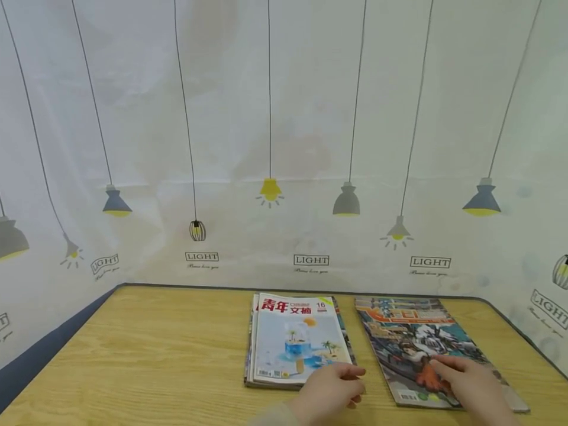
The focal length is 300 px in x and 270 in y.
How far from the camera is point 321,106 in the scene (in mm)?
671

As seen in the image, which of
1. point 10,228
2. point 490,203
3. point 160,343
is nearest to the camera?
point 10,228

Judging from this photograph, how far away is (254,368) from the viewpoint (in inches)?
21.73

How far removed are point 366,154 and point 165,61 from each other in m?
0.497

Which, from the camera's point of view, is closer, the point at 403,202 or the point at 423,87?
the point at 423,87

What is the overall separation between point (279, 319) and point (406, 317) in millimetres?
302

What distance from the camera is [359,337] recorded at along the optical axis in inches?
26.05

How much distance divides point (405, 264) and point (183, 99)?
0.697 meters

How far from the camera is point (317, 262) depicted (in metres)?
0.792

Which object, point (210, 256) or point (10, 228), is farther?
point (210, 256)

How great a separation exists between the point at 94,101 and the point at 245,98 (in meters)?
0.340

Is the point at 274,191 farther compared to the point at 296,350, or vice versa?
the point at 274,191

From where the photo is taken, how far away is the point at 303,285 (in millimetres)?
820

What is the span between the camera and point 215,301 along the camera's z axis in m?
0.783

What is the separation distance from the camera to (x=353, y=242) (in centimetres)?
78.0

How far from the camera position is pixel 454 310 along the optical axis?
784 millimetres

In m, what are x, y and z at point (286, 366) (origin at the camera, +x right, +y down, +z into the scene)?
(0.004, 0.322, 0.565)

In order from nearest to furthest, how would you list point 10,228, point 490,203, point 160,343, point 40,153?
point 10,228 → point 40,153 → point 160,343 → point 490,203

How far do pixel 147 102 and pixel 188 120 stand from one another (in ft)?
0.323

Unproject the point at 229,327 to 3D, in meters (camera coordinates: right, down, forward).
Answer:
(-0.129, 0.300, 0.687)

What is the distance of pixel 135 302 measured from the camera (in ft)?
2.482

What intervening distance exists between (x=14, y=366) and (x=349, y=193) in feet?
2.735

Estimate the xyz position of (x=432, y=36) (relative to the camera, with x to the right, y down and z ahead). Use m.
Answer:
(0.283, -0.380, 0.617)
